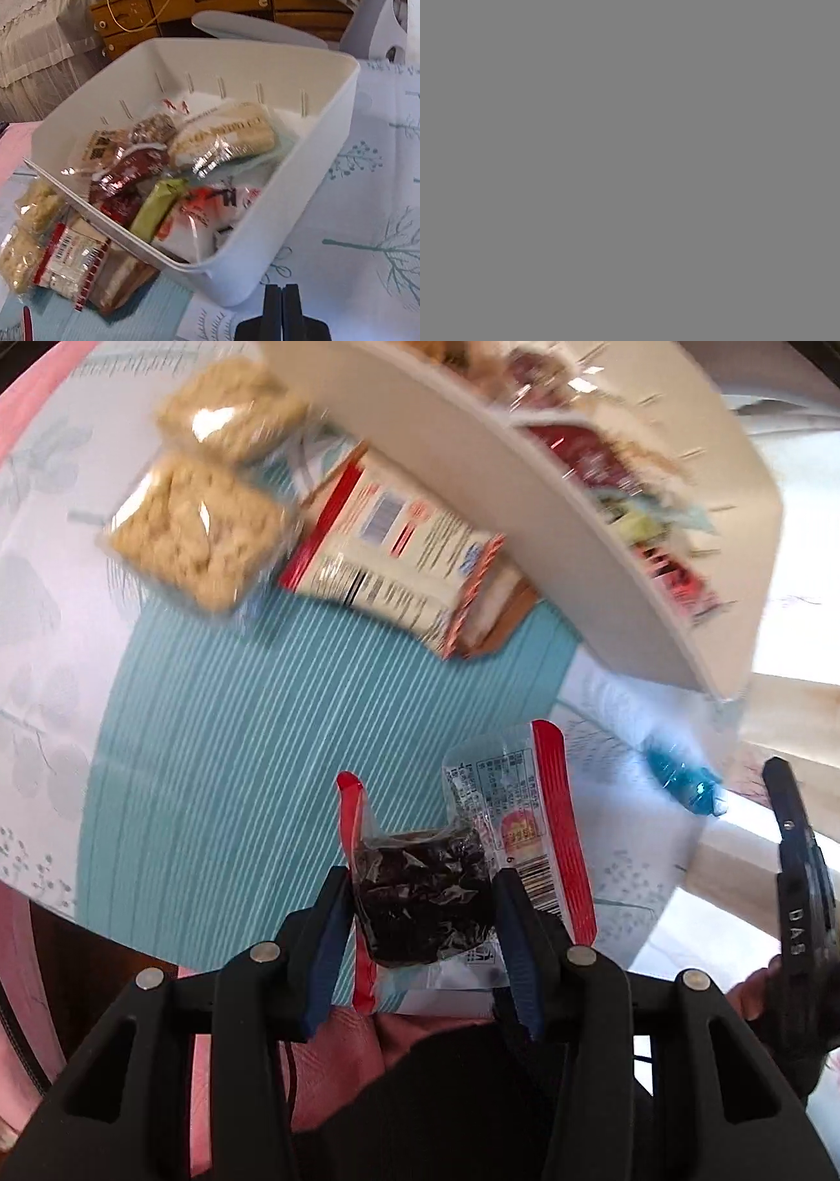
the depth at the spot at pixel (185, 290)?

24.9 cm

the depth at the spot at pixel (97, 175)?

29.7 cm

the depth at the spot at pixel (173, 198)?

24.9 cm

